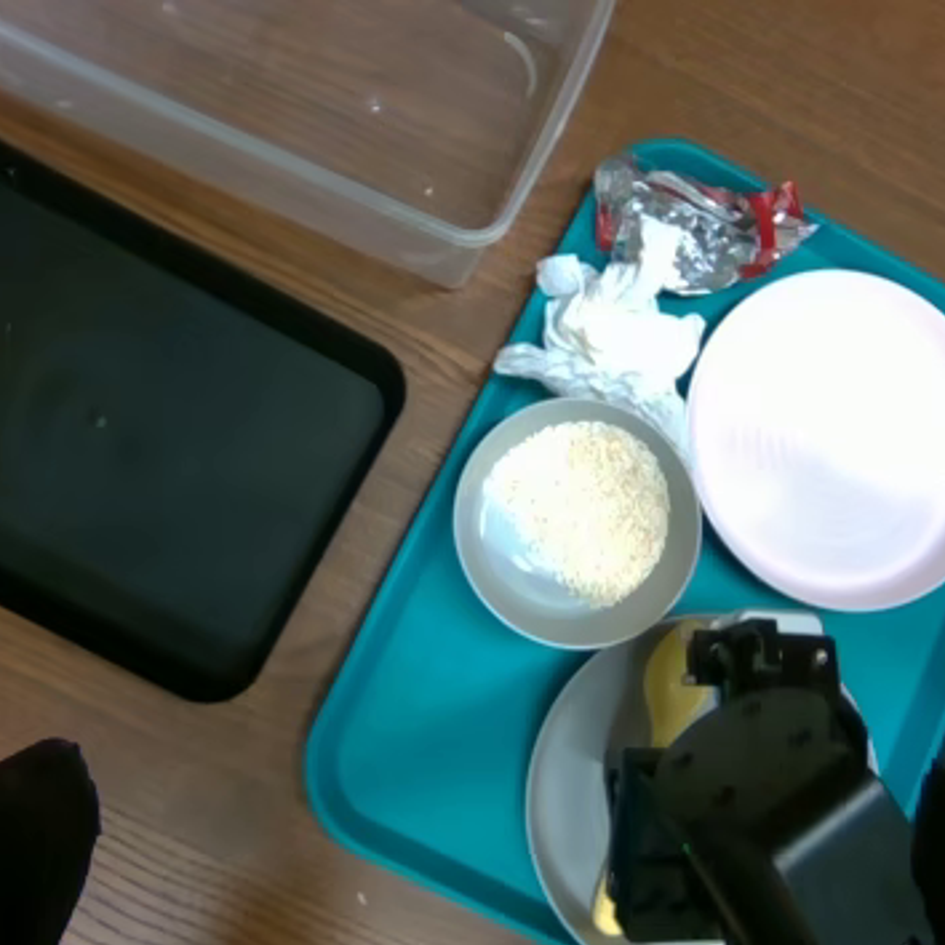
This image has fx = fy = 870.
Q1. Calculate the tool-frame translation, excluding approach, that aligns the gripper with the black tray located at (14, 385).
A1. 24.4 centimeters to the left, 7.3 centimeters down.

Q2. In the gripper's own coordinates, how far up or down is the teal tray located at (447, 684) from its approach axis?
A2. 21.4 centimeters down.

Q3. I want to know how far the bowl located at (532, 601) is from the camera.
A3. 44.0 centimeters.

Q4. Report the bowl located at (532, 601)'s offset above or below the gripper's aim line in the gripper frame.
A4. 17.5 centimeters down.

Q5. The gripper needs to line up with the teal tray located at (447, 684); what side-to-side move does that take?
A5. 3.0 centimeters to the left.

